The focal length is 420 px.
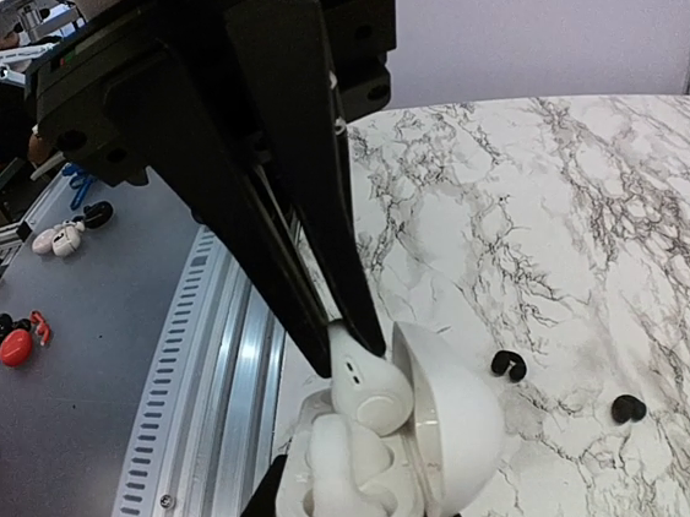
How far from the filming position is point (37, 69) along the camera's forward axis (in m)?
0.081

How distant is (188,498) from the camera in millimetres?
257

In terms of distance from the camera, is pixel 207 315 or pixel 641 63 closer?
pixel 207 315

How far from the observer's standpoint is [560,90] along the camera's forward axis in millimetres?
641

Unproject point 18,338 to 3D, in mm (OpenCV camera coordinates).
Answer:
(-374, 92, 379)

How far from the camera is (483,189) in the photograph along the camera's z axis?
440 mm

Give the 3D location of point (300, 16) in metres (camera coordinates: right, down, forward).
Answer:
(-0.009, -0.048, 0.074)

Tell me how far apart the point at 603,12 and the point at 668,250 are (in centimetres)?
46.8

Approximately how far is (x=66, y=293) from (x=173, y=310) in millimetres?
184

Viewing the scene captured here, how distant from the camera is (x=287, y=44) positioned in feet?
0.246

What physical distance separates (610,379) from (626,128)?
410 mm

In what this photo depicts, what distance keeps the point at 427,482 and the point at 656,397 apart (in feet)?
0.923

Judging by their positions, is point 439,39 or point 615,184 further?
point 439,39

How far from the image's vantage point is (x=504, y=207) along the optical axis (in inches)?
16.27

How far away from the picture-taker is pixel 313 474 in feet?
0.203

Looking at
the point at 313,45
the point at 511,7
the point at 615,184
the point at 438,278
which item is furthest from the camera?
the point at 511,7

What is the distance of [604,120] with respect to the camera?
51.0 centimetres

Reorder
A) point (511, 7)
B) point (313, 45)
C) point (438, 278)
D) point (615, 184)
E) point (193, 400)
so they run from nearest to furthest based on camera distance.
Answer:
1. point (313, 45)
2. point (193, 400)
3. point (438, 278)
4. point (615, 184)
5. point (511, 7)

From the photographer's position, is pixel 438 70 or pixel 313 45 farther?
pixel 438 70

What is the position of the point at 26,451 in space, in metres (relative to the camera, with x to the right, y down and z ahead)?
(-0.305, 0.184, 0.295)

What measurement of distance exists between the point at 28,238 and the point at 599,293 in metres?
0.794

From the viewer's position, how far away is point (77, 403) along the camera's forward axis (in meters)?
0.329

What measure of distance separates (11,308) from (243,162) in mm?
576
